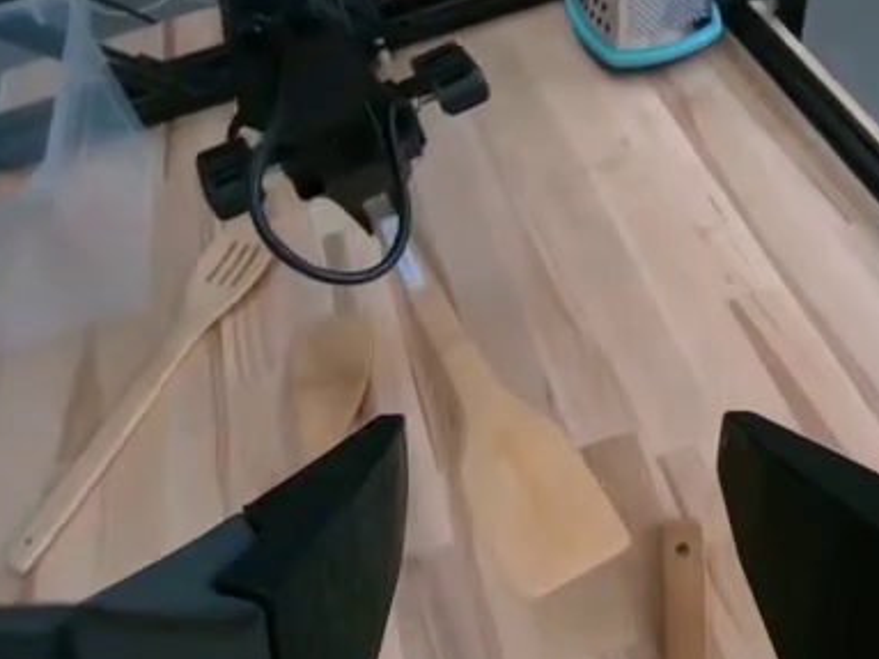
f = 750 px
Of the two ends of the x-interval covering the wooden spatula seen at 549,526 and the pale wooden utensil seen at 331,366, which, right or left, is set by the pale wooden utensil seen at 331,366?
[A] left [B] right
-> A
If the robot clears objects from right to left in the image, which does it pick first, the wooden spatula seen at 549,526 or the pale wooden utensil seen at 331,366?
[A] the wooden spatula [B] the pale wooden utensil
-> A
